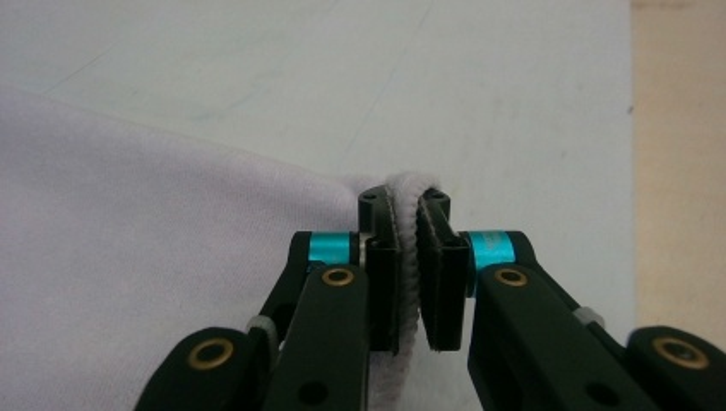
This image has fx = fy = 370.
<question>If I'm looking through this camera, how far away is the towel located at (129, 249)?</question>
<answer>The estimated depth of the towel located at (129, 249) from the camera is 15.1 cm.</answer>
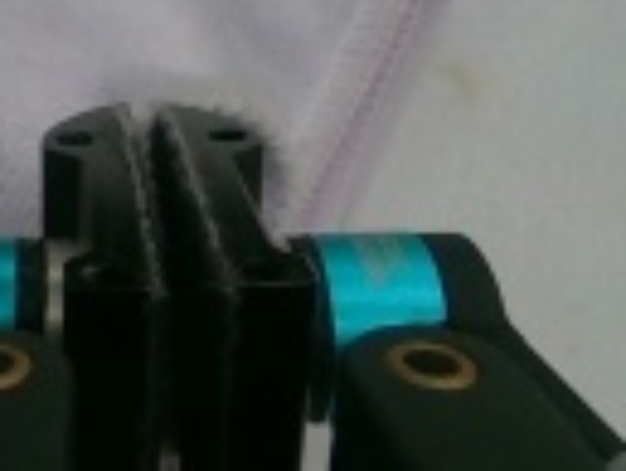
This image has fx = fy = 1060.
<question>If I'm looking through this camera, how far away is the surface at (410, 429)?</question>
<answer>The estimated depth of the surface at (410, 429) from the camera is 6.9 cm.</answer>
